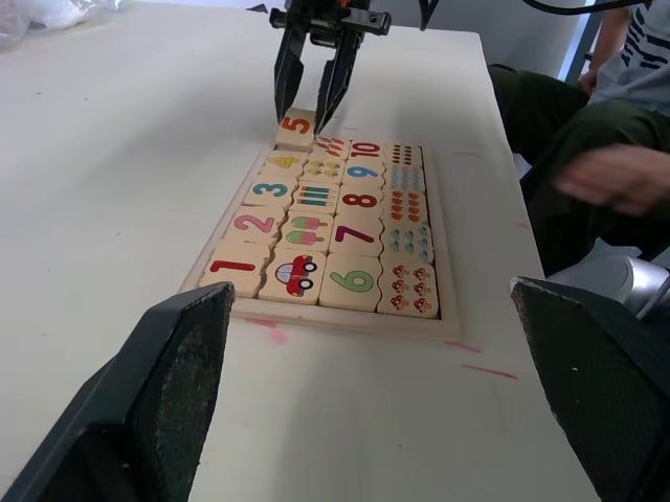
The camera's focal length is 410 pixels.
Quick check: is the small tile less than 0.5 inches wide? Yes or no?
no
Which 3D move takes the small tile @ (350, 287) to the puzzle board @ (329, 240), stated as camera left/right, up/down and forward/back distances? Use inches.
left: 0.4 inches / up: 0.9 inches / forward: 1.1 inches
